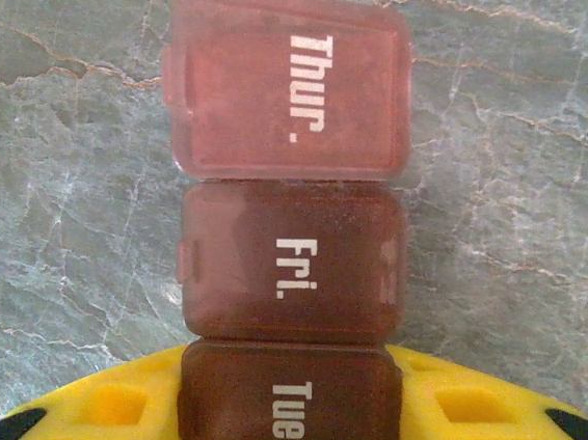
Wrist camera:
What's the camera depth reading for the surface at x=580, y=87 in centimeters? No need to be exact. 9
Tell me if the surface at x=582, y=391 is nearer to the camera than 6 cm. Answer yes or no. no
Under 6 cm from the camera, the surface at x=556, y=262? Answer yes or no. no
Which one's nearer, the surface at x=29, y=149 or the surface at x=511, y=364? surface at x=511, y=364
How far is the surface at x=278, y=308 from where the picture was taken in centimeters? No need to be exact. 7
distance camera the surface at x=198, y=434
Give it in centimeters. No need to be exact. 7
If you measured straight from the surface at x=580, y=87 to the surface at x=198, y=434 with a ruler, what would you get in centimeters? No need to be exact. 10
